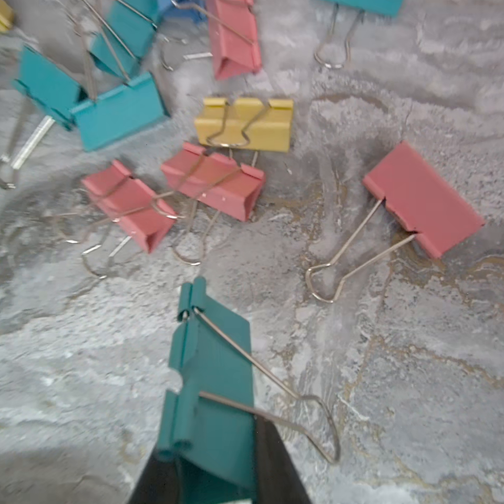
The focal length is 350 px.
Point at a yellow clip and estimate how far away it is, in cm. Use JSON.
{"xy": [256, 119], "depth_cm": 18.7}
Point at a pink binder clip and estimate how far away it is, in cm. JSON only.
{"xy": [438, 219], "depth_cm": 16.8}
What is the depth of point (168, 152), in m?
0.213
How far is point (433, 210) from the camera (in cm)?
16.8
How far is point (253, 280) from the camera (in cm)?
19.4
